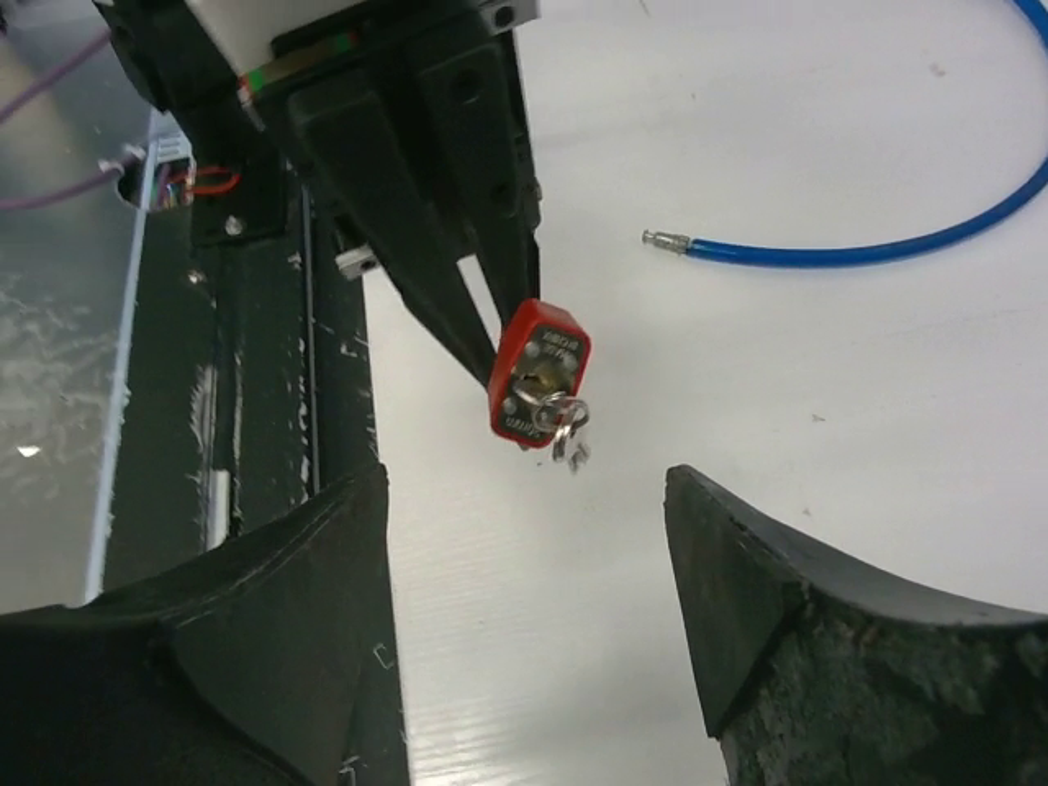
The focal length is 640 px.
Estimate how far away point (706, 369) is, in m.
0.409
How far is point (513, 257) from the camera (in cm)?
18.9
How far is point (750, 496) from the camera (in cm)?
36.8
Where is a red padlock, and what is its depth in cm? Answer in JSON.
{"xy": [544, 347], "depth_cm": 16.0}
